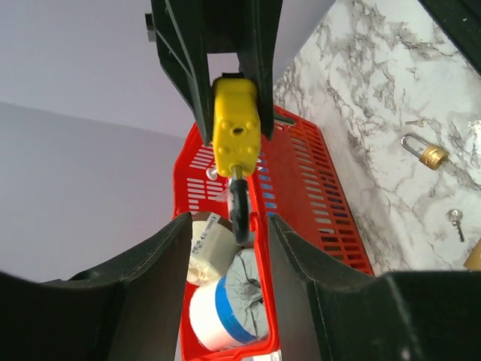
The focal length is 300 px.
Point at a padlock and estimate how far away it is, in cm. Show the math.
Location: (433, 156)
Edges: (418, 158), (428, 142)
Span in the image = sqrt((428 - 418)^2 + (158 - 142)^2) = 19 px
Physical span ≈ 2.6 cm
Depth = focal length * physical span / span in the image = 300 * 2.6 / 19 = 41.1 cm
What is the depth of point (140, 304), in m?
0.075
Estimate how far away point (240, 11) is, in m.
0.188
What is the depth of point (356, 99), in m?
0.562
